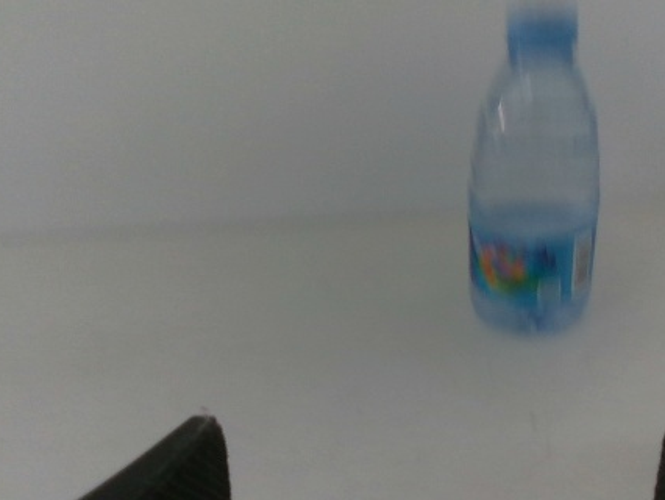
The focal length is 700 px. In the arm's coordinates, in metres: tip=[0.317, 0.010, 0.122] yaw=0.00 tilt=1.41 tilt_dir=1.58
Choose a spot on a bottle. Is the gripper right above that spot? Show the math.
Bottle: at (534, 233)
Where the gripper would land: below the image
Error right in the image ~ 0.052 m
Error up in the image ~ 0.221 m
Image right, in the arm's axes = (cos(yaw), sin(yaw)) = (cos(0.00), sin(0.00)) = (1.000, 0.000)
Image up, in the arm's axes = (-sin(yaw), cos(yaw)) = (0.000, 1.000)
Move = error right * image right + error up * image up = 0.052 * (1.000, 0.000) + 0.221 * (0.000, 1.000) = (0.052, 0.221) m
Target = tip + move = (0.317, 0.010) + (0.052, 0.221) = (0.369, 0.231) m
Distance to move = sqrt(0.052**2 + 0.221**2) = 0.227 m
Lined up (within 0.02 m)? 0.227 >= 0.02, so no
